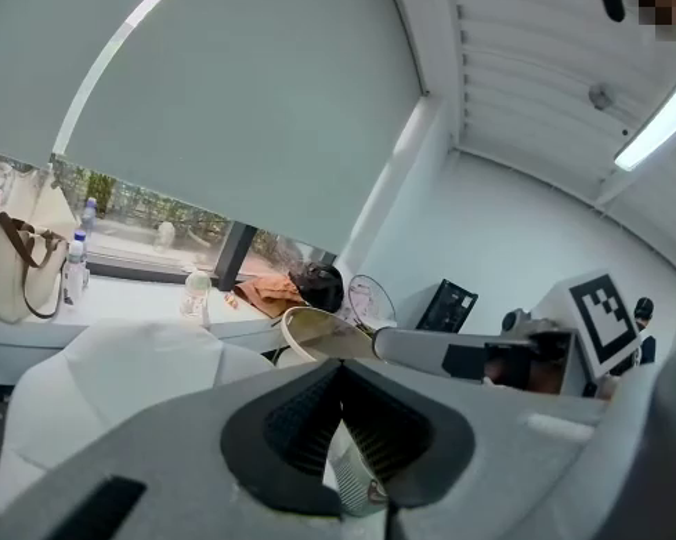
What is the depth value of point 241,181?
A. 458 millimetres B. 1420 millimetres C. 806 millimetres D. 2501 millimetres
C.
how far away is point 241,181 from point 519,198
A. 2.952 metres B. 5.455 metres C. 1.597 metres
A.
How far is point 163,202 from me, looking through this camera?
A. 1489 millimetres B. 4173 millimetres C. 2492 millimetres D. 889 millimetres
D.
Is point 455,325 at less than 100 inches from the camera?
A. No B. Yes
B.
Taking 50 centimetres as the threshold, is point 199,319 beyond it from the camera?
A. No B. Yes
B.
